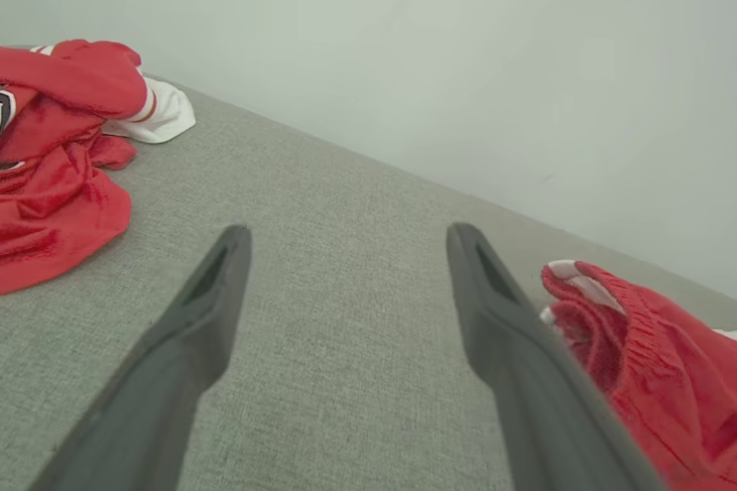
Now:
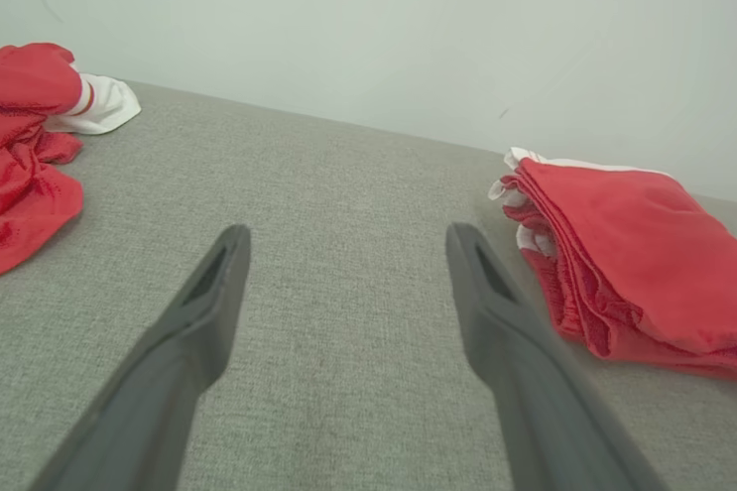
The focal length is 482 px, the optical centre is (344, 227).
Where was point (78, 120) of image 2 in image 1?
[135, 126]
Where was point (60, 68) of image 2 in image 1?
[127, 72]
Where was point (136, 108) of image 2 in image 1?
[191, 120]
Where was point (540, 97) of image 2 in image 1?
[586, 171]
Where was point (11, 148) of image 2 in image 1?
[67, 147]
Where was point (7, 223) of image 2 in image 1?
[53, 231]
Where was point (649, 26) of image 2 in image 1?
[709, 121]
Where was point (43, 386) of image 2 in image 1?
[63, 417]
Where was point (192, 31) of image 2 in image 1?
[255, 47]
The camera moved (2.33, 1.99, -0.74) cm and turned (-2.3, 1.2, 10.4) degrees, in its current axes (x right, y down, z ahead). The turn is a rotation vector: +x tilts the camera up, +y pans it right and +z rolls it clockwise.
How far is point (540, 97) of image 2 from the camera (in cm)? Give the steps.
Match in image 1: (586, 171)
Lens distortion: small
Without the rotation = (586, 171) rotated by (2.3, -1.2, -10.4) degrees = (560, 110)
Disparity in x = 560 − 540 = 20 px
Pixels from centre = 560 − 344 = 216 px
Depth = (focal length × move right − pixels from centre × move ahead) ÷ disparity = (482 × 2.33 − 216 × (-0.74)) ÷ 20 = (1123.06 − (-159.84)) ÷ 20 = 1282.9 ÷ 20 = 64.1 cm
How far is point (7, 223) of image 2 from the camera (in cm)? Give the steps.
Match in image 1: (53, 231)
Lens distortion: small
Without the rotation = (53, 231) rotated by (2.3, -1.2, -10.4) degrees = (43, 266)
Disparity in y = 266 − 223 = 43 px
Pixels from centre = 266 − 227 = 39 px
Depth = (focal length × move down − pixels from centre × move ahead) ÷ disparity = (482 × 1.99 − 39 × (-0.74)) ÷ 43 = (959.18 − (-28.86)) ÷ 43 = 988.04 ÷ 43 = 23.0 cm
